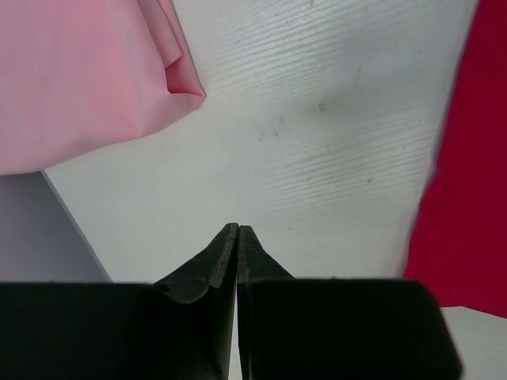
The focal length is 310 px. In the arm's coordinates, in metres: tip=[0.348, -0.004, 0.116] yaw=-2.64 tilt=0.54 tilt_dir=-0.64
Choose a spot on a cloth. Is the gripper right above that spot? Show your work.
Cloth: pixel (97, 73)
Going straight down, the gripper lands at: (275, 168)
Offset right in the image ≈ -0.128 m
Offset up in the image ≈ 0.069 m
Image right, in the arm's axes = (cos(yaw), sin(yaw)) = (cos(-2.64), sin(-2.64)) = (-0.877, -0.481)
Image up, in the arm's axes = (-sin(yaw), cos(yaw)) = (0.481, -0.877)
Move = offset right × image right + offset up × image up = -0.128 × (-0.877, -0.481) + 0.069 × (0.481, -0.877) = (0.145, 0.001) m
Goal = tip + move = (0.348, -0.004) + (0.145, 0.001) = (0.493, -0.003) m
Length of the move = √(0.145² + 0.001²) = 0.145 m
Lined up (within 0.02 m)? 0.145 ≥ 0.02, so no
